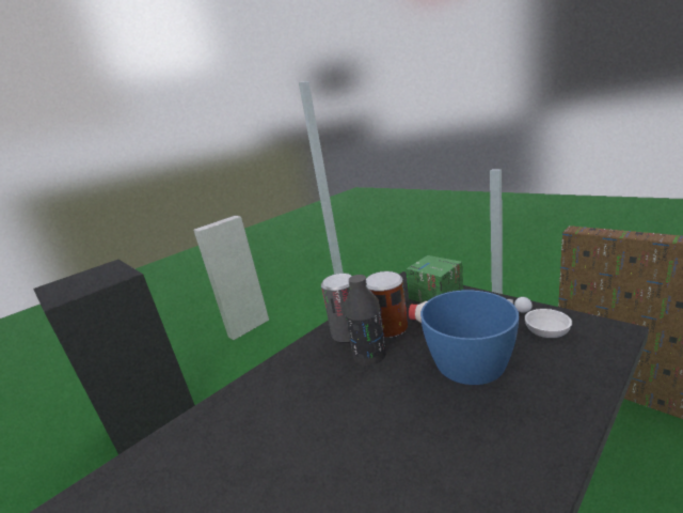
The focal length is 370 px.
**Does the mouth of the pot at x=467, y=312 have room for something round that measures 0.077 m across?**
yes

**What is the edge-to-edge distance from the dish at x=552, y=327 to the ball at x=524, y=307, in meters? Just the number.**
0.013

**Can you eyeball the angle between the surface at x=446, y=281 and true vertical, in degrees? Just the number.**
0

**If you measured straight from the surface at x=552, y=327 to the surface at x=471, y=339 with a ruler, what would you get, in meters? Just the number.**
0.239

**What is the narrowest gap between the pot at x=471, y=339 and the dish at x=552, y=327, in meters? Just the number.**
0.071

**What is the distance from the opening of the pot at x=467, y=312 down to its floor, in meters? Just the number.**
0.092

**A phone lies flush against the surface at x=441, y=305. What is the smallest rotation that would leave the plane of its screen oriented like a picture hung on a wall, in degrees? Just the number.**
5

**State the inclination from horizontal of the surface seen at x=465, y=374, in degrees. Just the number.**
74

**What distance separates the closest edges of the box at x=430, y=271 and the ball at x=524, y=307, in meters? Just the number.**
0.119

